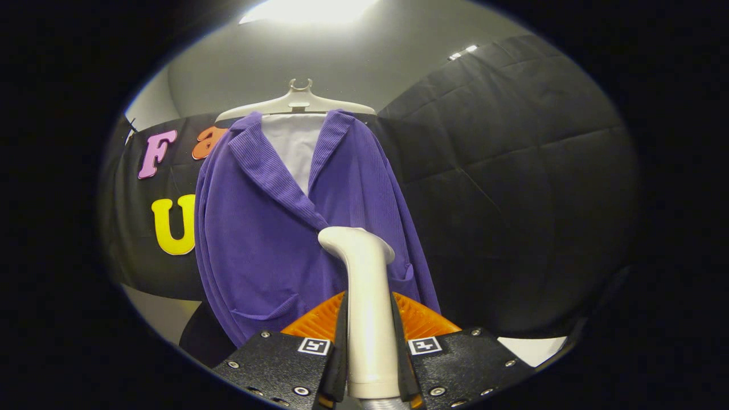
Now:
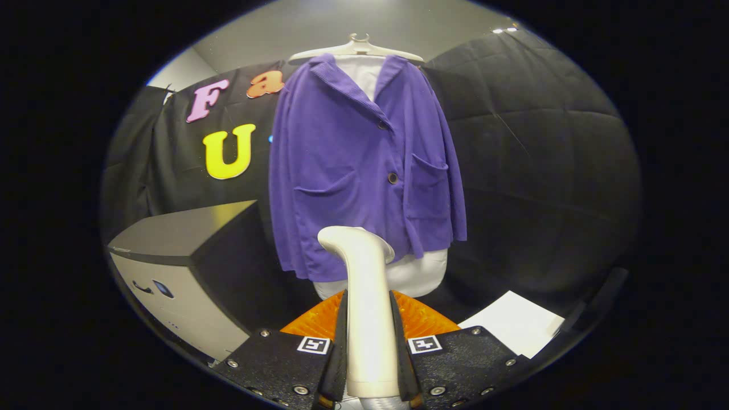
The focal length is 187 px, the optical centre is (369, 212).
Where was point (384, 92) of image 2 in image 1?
[321, 178]
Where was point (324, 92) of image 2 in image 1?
[243, 181]
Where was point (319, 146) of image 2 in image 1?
[245, 266]
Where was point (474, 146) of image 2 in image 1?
[437, 210]
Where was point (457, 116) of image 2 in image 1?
[413, 176]
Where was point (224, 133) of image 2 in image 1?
[169, 202]
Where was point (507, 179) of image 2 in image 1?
[479, 241]
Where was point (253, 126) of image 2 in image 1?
[195, 200]
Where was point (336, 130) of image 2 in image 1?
[262, 242]
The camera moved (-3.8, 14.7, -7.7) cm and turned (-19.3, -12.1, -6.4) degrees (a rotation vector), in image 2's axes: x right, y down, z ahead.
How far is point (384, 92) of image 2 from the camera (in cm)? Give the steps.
In image 1: (321, 178)
Lens distortion: too large to triangulate
Estimated depth ≈ 34.7 cm
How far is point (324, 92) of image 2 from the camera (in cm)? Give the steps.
In image 1: (243, 181)
Lens distortion: too large to triangulate
Estimated depth ≈ 32.9 cm
